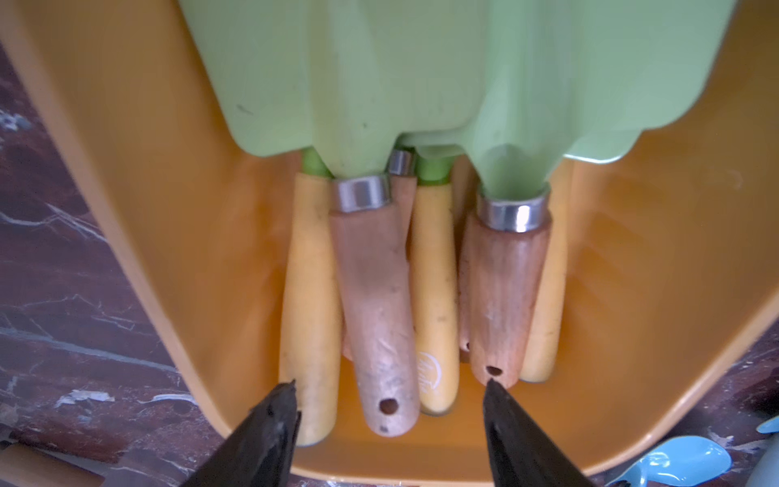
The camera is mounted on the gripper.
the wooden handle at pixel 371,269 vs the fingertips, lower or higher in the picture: higher
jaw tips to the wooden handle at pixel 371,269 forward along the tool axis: 0.006 meters
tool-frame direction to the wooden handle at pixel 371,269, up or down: up
